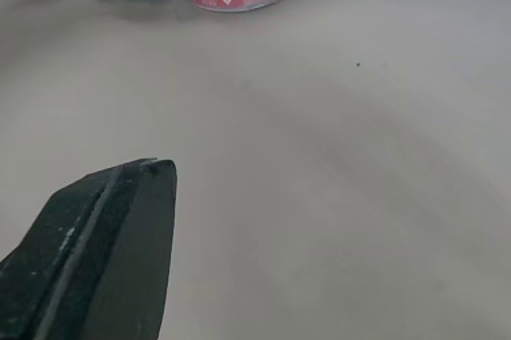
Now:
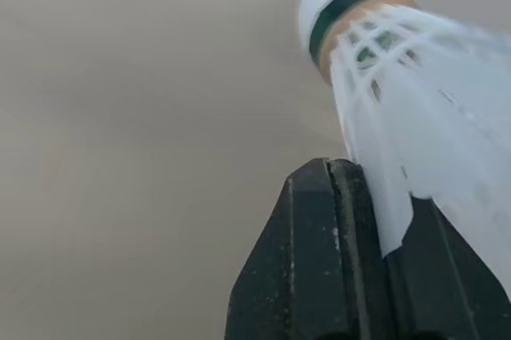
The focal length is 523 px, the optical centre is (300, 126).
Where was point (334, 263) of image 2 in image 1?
on the gripper
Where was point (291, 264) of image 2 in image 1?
on the gripper
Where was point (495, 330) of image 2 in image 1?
on the gripper
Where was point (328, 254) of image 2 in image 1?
on the gripper
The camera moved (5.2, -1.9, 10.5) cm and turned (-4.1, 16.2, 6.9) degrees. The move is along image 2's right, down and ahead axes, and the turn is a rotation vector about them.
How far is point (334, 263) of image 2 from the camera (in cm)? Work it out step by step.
Same point in image 1: it moves with the camera, so can't triangulate
Depth by eye ≈ 6.3 cm
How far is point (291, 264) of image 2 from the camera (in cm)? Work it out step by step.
Same point in image 1: it moves with the camera, so can't triangulate
Depth by eye ≈ 6.3 cm
